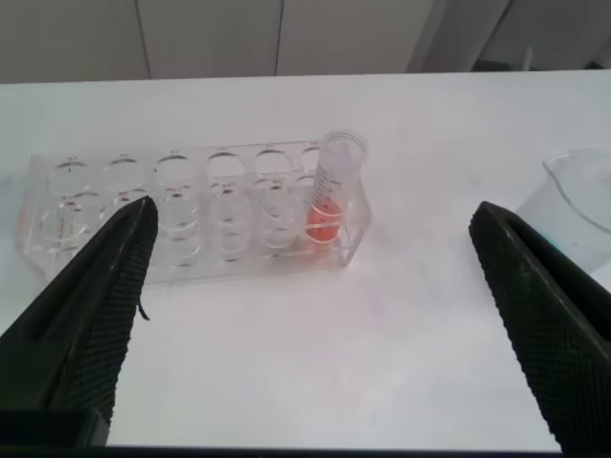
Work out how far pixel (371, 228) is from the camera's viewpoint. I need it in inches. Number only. 14.8
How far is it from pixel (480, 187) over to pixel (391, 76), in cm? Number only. 17.3
